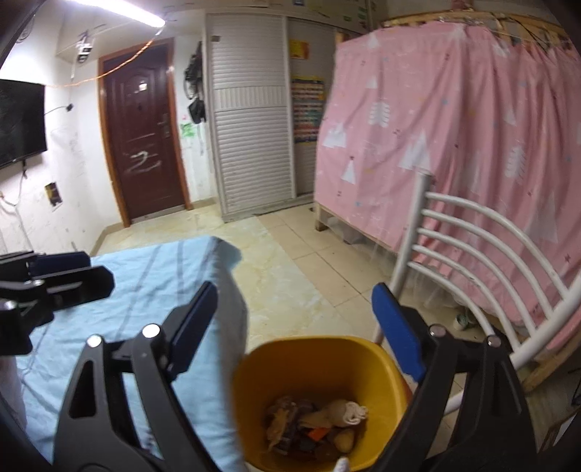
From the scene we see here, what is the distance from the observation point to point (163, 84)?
174.9 centimetres

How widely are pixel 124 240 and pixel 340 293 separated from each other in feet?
7.171

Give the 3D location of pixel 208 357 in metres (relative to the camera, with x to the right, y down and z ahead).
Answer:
(-0.080, 0.119, 0.172)

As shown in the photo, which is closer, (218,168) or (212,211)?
(218,168)

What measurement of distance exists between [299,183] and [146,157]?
175.6 cm

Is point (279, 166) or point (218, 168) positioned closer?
point (218, 168)

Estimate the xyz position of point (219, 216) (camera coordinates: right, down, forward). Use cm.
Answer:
(-77.5, -12.9, 223.9)

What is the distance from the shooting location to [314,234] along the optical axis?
6.044 ft

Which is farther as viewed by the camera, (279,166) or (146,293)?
(279,166)

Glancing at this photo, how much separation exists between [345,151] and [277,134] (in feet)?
2.770

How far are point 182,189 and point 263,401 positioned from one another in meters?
2.489

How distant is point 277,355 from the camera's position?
313 millimetres

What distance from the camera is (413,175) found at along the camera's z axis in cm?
101.5

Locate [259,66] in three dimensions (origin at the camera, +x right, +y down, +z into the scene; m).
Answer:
(-0.311, -1.445, 1.588)

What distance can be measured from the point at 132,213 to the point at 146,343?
2.824 m

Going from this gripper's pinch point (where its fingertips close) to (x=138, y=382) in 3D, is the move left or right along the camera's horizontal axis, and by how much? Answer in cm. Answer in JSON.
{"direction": "left", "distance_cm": 4.8}

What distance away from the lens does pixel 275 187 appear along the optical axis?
219.3cm

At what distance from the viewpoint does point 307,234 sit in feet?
6.060

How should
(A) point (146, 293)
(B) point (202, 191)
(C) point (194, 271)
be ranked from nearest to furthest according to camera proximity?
(A) point (146, 293) < (C) point (194, 271) < (B) point (202, 191)

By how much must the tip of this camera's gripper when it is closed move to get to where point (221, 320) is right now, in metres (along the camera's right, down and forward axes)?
(-0.082, 0.066, 0.096)

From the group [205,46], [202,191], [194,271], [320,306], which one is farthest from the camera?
[202,191]

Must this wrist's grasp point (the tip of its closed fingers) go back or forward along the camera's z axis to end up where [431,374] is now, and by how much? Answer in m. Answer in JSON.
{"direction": "back", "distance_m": 0.080}

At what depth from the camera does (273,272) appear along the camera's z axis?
145.6 centimetres

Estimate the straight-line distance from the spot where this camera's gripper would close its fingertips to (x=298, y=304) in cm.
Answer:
113.9

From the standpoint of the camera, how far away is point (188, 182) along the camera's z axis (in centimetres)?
234.4

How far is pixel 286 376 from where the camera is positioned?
345mm

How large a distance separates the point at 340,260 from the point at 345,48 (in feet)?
5.193
